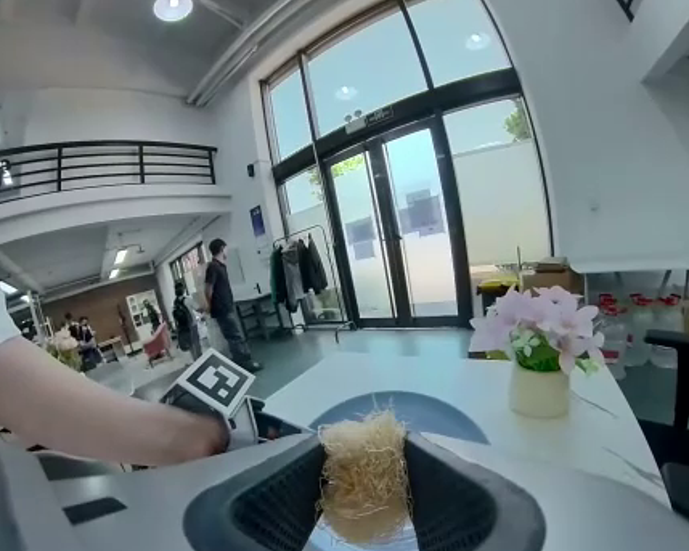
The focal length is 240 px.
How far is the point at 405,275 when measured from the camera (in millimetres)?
2885

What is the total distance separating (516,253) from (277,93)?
4261mm

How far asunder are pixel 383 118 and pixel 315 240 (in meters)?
1.79

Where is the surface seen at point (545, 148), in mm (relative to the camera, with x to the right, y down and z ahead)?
(1708, -1185, 1639)

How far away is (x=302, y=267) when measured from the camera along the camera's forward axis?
10.729ft

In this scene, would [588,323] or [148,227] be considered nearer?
[588,323]

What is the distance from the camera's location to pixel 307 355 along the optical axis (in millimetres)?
2770

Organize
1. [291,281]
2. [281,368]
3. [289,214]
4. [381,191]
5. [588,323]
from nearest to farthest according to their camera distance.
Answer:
[588,323] < [281,368] < [381,191] < [291,281] < [289,214]

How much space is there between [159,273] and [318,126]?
5.69 meters

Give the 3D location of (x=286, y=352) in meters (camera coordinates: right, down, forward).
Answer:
(-0.776, 1.000, 3.045)

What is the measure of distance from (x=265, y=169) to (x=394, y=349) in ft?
10.79

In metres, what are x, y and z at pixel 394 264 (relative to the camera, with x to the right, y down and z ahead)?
(0.608, -0.146, 2.942)

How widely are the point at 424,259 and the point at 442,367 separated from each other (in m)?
2.39

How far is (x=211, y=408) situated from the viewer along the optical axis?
19.8 centimetres

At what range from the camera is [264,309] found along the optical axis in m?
3.92

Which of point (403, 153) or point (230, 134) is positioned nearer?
point (403, 153)

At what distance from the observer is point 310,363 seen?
251.4 cm

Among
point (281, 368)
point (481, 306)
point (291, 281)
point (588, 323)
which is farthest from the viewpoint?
point (291, 281)

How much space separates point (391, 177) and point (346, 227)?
873 millimetres

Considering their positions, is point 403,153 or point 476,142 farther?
point 403,153

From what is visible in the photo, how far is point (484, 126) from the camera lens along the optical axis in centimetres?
215.6

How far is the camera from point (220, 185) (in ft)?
13.90

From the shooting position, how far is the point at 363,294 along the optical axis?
328.1 cm
